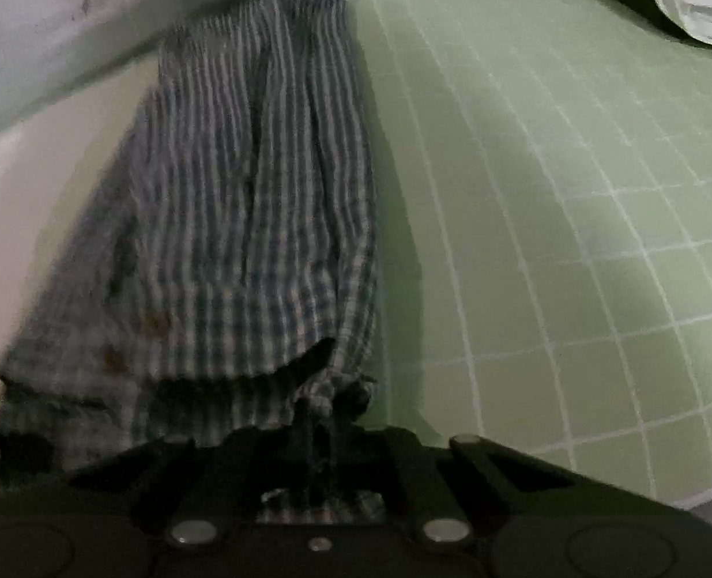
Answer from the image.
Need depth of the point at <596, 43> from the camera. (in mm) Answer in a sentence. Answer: The camera is separated from the point at <596, 43> by 329 mm.
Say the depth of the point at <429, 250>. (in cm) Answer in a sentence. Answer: The point at <429, 250> sits 22.2 cm from the camera.
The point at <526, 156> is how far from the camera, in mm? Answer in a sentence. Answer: The point at <526, 156> sits 250 mm from the camera.
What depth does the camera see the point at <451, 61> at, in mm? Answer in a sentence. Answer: The camera sees the point at <451, 61> at a depth of 338 mm.
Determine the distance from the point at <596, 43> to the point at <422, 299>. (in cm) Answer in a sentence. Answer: Going straight from the point at <596, 43> to the point at <422, 299> covers 35.0 cm.
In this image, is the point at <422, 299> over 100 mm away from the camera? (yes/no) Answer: Yes.
